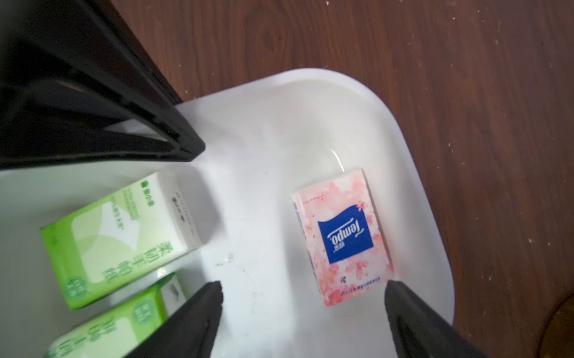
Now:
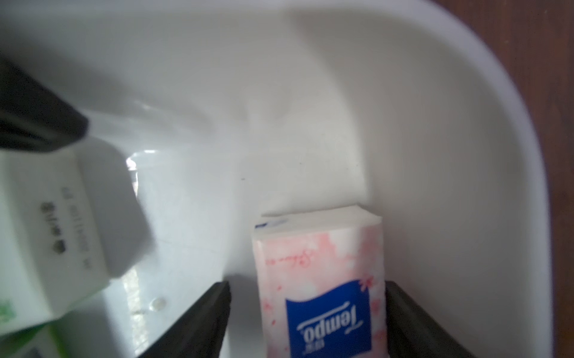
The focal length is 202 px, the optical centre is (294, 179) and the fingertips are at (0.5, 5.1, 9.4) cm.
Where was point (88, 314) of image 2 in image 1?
[191, 269]
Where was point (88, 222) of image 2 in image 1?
[188, 211]
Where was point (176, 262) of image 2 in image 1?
[238, 230]
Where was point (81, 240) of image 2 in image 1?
[188, 218]
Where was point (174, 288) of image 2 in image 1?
[237, 247]
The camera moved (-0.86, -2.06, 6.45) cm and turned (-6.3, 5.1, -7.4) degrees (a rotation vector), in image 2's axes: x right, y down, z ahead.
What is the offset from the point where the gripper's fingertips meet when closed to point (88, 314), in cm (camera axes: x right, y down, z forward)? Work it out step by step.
In image 1: (191, 269)
Lens distortion: small
Corrected for the turn = (191, 269) rotated by (6.3, -5.1, 7.4) degrees = (162, 232)
Shift in y = 232 - 314 = -82 px
Pixels from centre = 232 - 179 = 53 px
Depth = (focal length × move down - pixels from centre × move ahead) / shift = (202 × (-2.06) - 53 × 6.45) / (-82) = (-416.12 - 341.85) / (-82) = -757.97 / (-82) = 9.2 cm
Right of the camera ≈ -9.5 cm
Down from the camera ≈ 5.8 cm
Offset = (right, down, depth) - fingertips = (-9.5, 5.8, 9.2) - (0.5, 5.1, 9.4) = (-10.0, 0.7, -0.2) cm
Between the fingers? no
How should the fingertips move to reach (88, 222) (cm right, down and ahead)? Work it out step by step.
In image 1: (188, 211)
Lens distortion: small
Corrected for the turn = (188, 211) rotated by (6.3, -5.1, 7.4) degrees = (163, 174)
Shift in x = 163 - 88 = 75 px
Pixels from centre = 163 - 294 = -131 px
Depth = (focal length × move right - pixels from centre × move ahead) / shift = (202 × (-0.86) - (-131) × 6.45) / 75 = (-173.72 - (-844.95)) / 75 = 671.23 / 75 = 8.9 cm
Right of the camera = (x - centre x) × depth / focal length = (88 - 294) × 8.9 / 202 = -9.1 cm
Down from the camera = (y - centre y) × depth / focal length = (222 - 179) × 8.9 / 202 = 1.9 cm
Offset = (right, down, depth) - fingertips = (-9.1, 1.9, 8.9) - (0.5, 5.1, 9.4) = (-9.6, -3.2, -0.5) cm
Between the fingers? no
